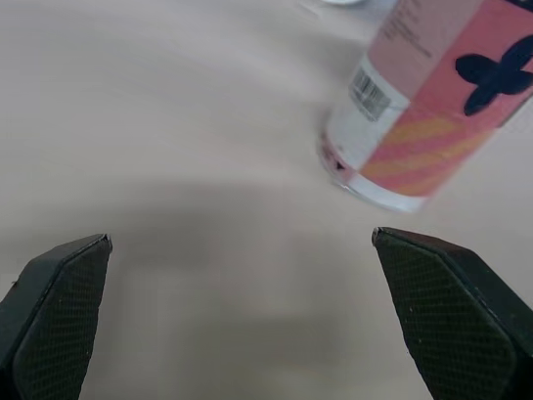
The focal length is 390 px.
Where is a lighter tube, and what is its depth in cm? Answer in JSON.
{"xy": [424, 94], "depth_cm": 14.0}
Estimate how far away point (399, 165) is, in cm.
16.4
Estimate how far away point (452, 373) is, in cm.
7.0
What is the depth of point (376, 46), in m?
0.153
